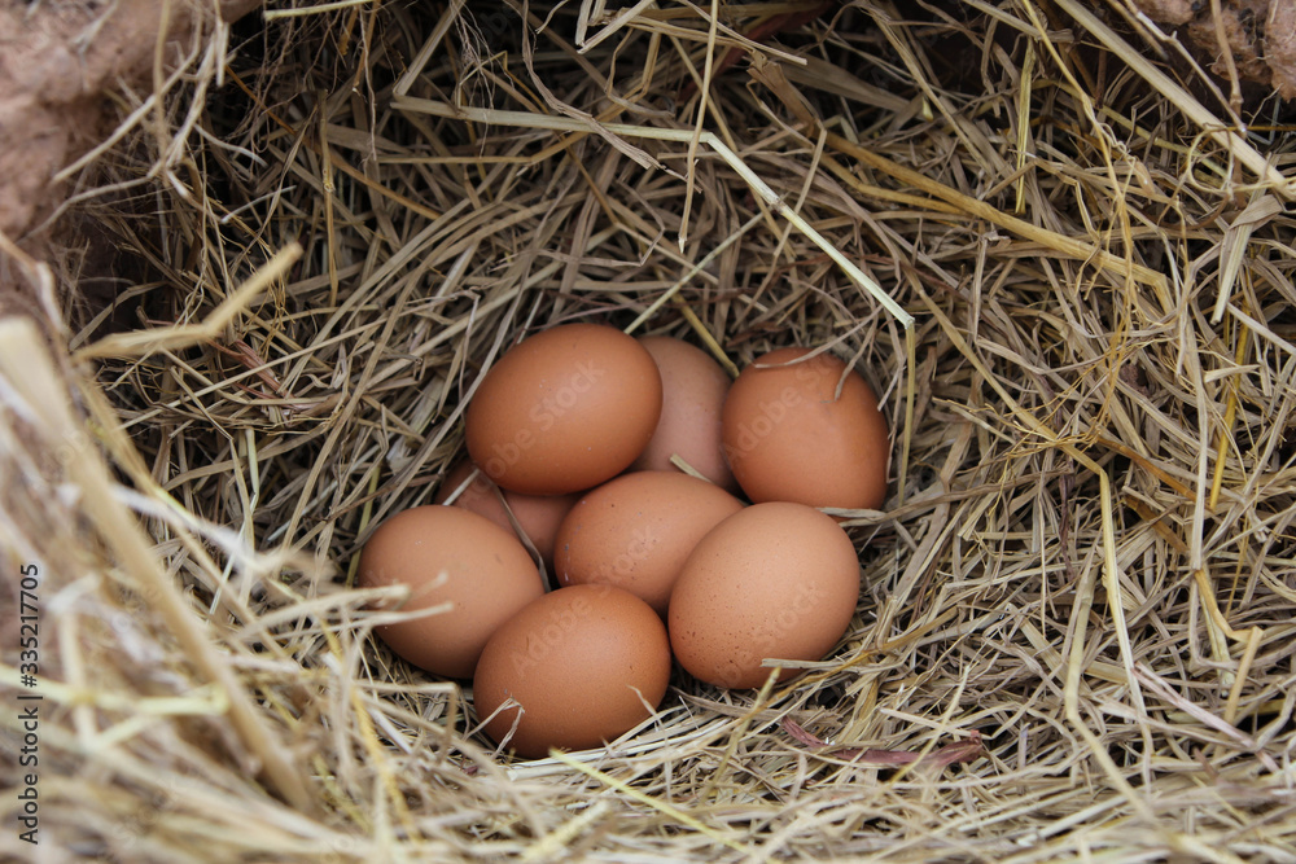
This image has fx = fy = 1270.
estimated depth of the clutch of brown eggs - 0.348 m
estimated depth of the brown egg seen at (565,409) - 0.347 m
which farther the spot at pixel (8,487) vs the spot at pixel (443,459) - the spot at pixel (443,459)
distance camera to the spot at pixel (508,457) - 0.351 m
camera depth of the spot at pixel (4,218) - 0.260 m
